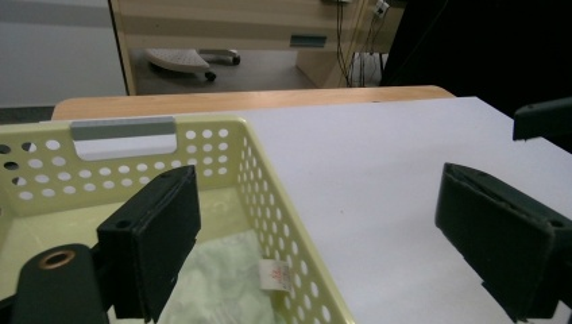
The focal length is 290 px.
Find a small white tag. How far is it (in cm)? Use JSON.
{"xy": [273, 269], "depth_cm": 21.2}
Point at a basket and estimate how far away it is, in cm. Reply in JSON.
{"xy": [66, 186], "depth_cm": 25.3}
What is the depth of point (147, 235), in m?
0.065
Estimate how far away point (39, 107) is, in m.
1.208
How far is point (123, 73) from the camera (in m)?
1.284
